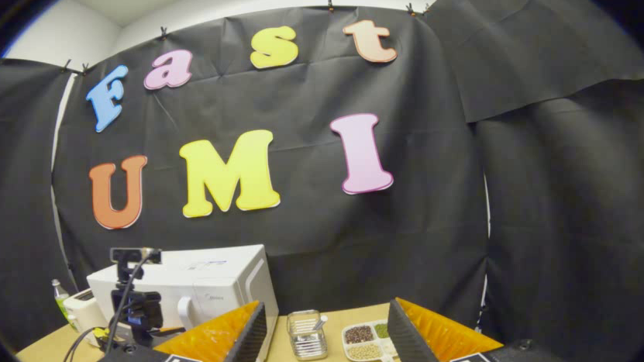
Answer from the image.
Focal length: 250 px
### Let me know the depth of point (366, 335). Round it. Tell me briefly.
It's 0.45 m away.

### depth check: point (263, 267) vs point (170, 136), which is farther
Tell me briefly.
Point (170, 136) is the more distant one.

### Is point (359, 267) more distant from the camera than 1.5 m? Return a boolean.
False

